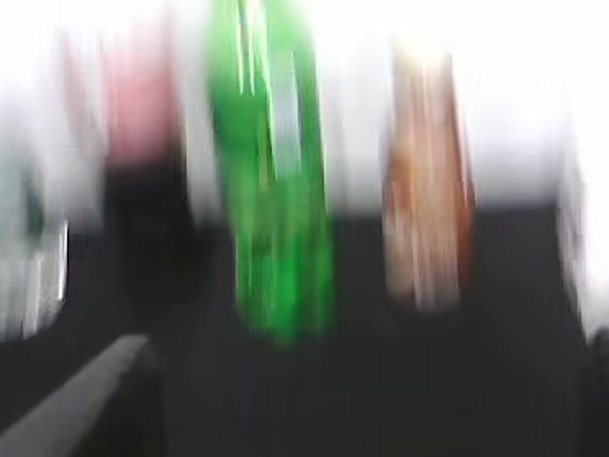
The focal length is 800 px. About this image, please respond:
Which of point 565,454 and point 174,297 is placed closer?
point 565,454

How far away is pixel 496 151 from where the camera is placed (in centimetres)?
68.2

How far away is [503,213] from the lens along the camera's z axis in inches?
25.66

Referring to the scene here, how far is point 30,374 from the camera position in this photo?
54.3 centimetres

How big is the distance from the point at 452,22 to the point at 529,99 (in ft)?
0.310

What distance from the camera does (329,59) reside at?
2.119 feet

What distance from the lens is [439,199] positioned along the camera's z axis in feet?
2.120

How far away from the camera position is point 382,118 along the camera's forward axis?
67.1 cm

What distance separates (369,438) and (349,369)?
2.40 inches

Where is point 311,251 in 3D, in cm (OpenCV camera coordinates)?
(0.6, 1.8, 62.0)

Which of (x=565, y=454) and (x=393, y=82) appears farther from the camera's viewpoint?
(x=393, y=82)

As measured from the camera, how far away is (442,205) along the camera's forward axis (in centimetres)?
64.6

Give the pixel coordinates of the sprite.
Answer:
(274,162)

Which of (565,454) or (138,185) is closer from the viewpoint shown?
(565,454)

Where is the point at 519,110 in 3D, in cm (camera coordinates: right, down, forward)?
(18.0, -9.9, 66.0)

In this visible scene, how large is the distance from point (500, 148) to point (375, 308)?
20.2 cm

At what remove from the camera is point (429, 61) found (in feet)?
2.098

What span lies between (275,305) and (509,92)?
0.858 ft
